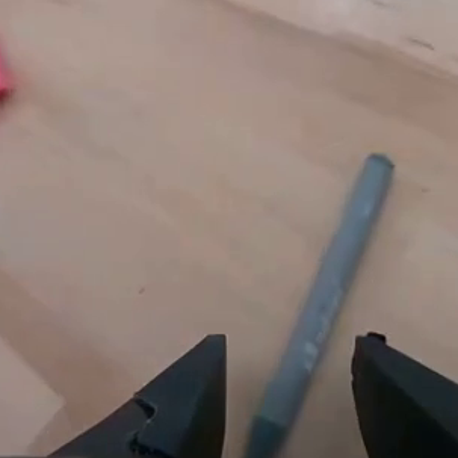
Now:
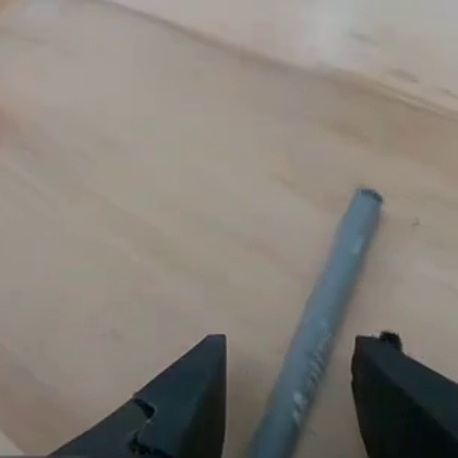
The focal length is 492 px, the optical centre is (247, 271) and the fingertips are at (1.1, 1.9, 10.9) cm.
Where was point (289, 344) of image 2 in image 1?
[302, 299]
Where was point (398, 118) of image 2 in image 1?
[413, 86]
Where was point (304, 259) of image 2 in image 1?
[317, 221]
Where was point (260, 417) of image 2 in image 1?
[273, 366]
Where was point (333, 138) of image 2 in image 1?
[348, 105]
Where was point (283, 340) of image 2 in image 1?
[297, 295]
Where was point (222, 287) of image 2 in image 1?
[240, 248]
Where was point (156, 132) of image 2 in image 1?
[176, 96]
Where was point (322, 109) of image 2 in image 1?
[339, 76]
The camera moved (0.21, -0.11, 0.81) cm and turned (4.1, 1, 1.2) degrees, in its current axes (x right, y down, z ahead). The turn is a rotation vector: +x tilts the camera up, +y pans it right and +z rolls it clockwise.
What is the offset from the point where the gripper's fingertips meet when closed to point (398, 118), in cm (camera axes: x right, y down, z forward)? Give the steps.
Match in image 1: (413, 86)
Lens distortion: small
Corrected for the turn = (413, 86) rotated by (-4.1, -1, -1.2) degrees = (396, 123)
Shift in y = 123 - 118 = 5 px, too small to triangulate
Depth: about 14.1 cm
Right of the camera = (x - centre x) * depth / focal length = (398 - 247) * 14.1 / 492 = 4.3 cm
Down from the camera = (y - centre y) * depth / focal length = (118 - 271) * 14.1 / 492 = -4.4 cm
From the fingertips = (right, down, depth) - fingertips = (4.3, -4.4, 14.1) - (1.1, 1.9, 10.9) = (3.2, -6.3, 3.2) cm
Would the fingertips close on that exact spot? no
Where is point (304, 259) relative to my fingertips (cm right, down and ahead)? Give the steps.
Match in image 1: (317, 221)
Lens distortion: small
Corrected for the turn = (317, 221) rotated by (-4.1, -1, -1.2) degrees = (307, 255)
Shift in y = 255 - 259 = -4 px, too small to triangulate
Depth: about 12.3 cm
Right of the camera = (x - centre x) * depth / focal length = (304 - 247) * 12.3 / 492 = 1.4 cm
Down from the camera = (y - centre y) * depth / focal length = (259 - 271) * 12.3 / 492 = -0.3 cm
From the fingertips = (right, down, depth) - fingertips = (1.4, -0.3, 12.3) - (1.1, 1.9, 10.9) = (0.3, -2.2, 1.4) cm
Would the fingertips close on that exact spot? no
